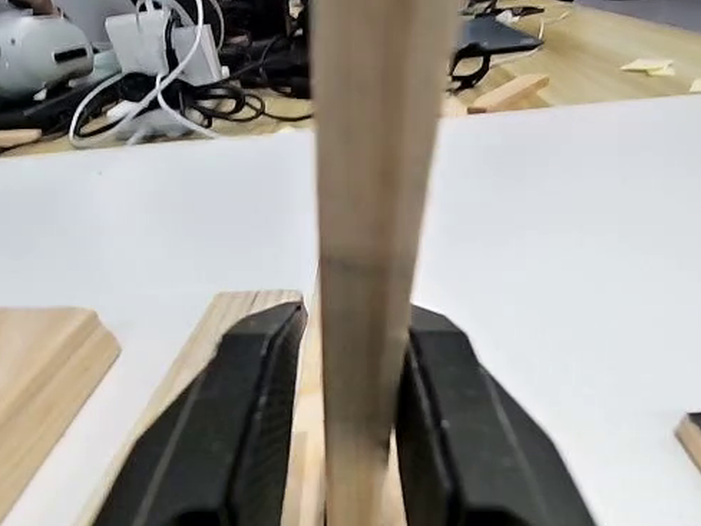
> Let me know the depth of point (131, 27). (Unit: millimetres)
518 mm
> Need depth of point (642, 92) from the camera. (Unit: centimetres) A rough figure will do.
42 cm
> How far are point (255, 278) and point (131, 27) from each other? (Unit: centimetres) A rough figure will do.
46 cm
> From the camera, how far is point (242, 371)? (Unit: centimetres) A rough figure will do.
7 cm
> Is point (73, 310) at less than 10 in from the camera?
yes
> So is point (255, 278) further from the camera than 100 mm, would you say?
yes
